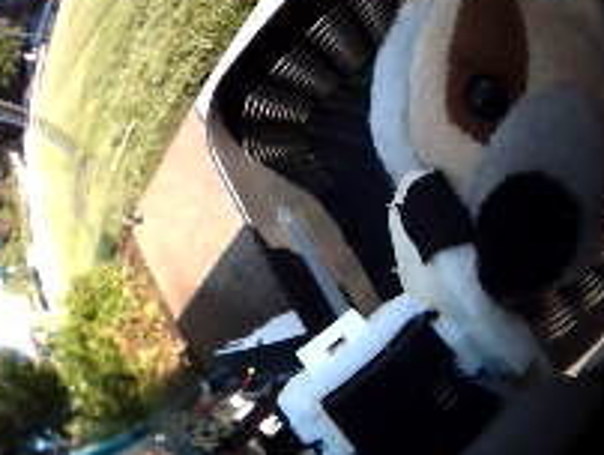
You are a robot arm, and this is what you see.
[INFO] the point at (70,363) camera distance: 38.5 inches
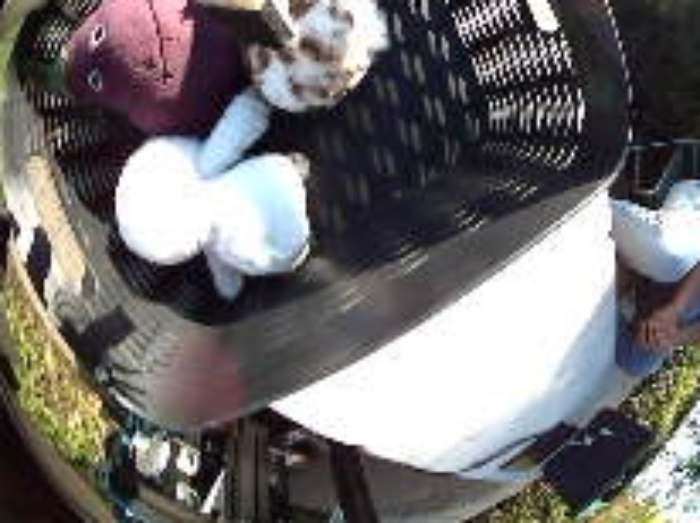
[INFO] the point at (429,174) camera distance: 8.2 inches
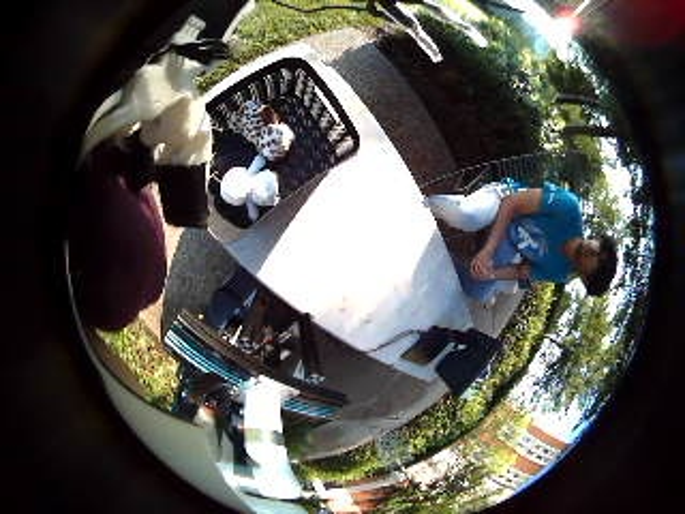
[INFO] the point at (418,112) camera distance: 40.7 inches
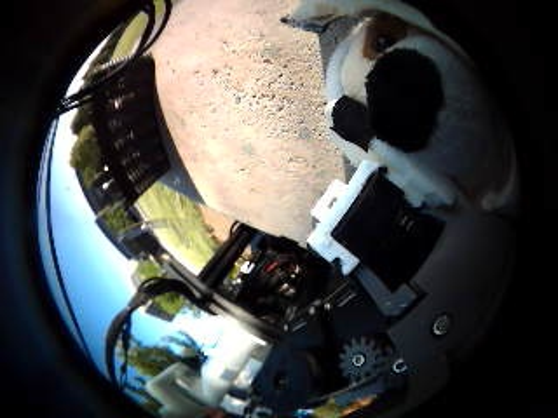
[INFO] the point at (218,129) camera distance: 6.0 inches
